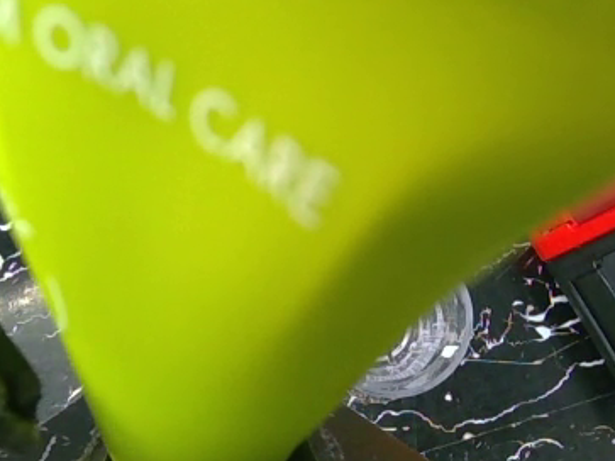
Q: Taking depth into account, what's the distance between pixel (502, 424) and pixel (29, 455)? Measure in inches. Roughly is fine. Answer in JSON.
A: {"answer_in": 16}
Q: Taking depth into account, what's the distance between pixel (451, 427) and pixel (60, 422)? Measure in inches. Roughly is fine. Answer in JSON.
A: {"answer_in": 15}
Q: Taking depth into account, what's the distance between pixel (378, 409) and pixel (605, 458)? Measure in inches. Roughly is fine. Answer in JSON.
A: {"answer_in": 6}
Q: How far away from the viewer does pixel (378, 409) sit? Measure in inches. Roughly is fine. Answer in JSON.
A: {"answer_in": 17}
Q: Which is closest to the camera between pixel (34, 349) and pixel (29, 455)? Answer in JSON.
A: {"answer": "pixel (29, 455)"}
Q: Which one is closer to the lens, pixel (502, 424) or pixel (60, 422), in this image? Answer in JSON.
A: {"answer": "pixel (60, 422)"}
